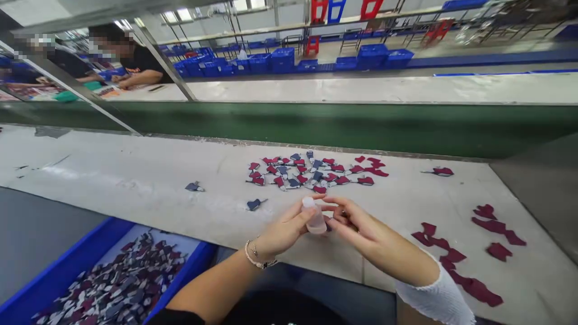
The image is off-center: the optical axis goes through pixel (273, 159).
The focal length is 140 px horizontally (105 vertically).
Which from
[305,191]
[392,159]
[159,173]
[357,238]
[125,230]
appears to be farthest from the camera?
[125,230]

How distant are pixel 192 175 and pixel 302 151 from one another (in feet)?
1.313

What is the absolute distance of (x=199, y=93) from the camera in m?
0.976

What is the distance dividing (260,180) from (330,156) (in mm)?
250

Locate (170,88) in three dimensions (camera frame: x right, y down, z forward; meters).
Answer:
(-0.840, -0.764, 1.152)

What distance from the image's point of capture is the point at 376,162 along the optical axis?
0.442 meters

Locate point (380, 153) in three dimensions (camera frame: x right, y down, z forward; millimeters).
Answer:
(353, -26, 467)

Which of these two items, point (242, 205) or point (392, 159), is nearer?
point (242, 205)

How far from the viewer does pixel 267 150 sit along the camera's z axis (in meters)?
0.519

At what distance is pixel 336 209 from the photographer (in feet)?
0.799

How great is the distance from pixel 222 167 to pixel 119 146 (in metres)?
0.595

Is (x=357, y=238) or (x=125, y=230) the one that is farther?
(x=125, y=230)

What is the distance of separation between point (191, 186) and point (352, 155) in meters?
0.538

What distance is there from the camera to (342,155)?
0.471 meters

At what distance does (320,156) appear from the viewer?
46.8 centimetres

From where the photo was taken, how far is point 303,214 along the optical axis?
0.748 ft

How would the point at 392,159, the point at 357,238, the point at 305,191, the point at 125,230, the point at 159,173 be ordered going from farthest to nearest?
1. the point at 125,230
2. the point at 159,173
3. the point at 392,159
4. the point at 305,191
5. the point at 357,238

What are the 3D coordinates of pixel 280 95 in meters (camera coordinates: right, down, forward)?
(0.042, -0.521, 0.872)

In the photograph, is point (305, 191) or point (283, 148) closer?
point (305, 191)

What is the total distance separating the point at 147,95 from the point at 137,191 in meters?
1.230

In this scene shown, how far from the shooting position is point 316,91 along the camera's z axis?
0.864 m

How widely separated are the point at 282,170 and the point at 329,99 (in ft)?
2.098

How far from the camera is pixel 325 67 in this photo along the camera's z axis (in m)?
2.800
